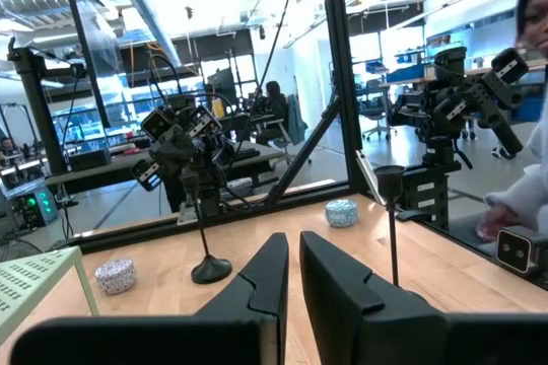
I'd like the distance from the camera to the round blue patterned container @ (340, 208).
62.4 cm
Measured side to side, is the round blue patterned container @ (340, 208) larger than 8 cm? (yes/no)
No
